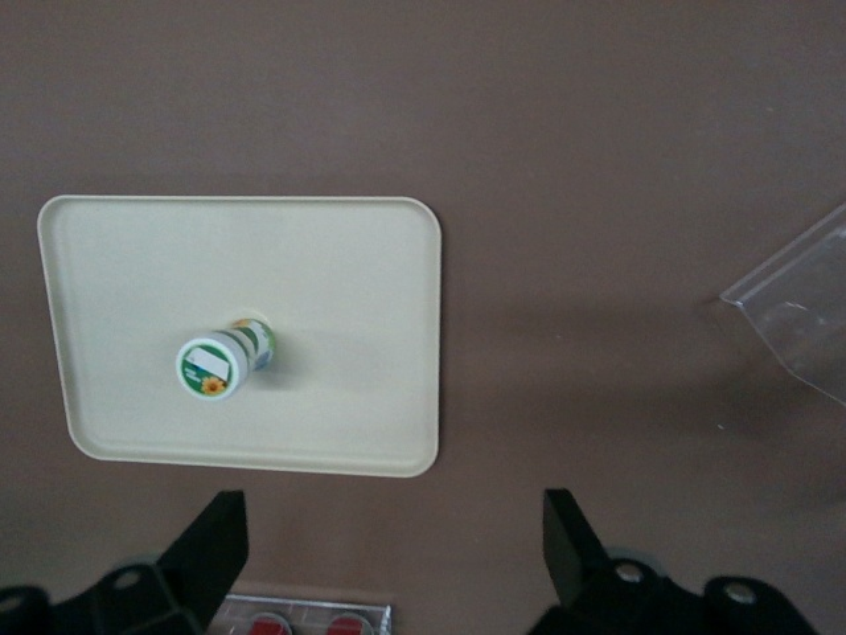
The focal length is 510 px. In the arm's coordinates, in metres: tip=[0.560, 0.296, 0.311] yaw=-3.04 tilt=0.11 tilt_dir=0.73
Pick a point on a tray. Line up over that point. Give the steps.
Tray: at (358, 290)
Where the gripper would land: (452, 307)
Gap right in the image ≈ -0.086 m
Gap up in the image ≈ 0.017 m
Image right, in the arm's axes = (cos(yaw), sin(yaw)) = (cos(-3.04), sin(-3.04)) = (-0.995, -0.101)
Image up, in the arm's axes = (-sin(yaw), cos(yaw)) = (0.101, -0.995)
Move = gap right × image right + gap up × image up = -0.086 × (-0.995, -0.101) + 0.017 × (0.101, -0.995) = (0.087, -0.008) m
Goal = tip + move = (0.560, 0.296) + (0.087, -0.008) = (0.647, 0.288) m
Length of the move = √(0.087² + (-0.008)²) = 0.087 m
Lined up before moving (within 0.02 m)? 0.087 ≥ 0.02, so no
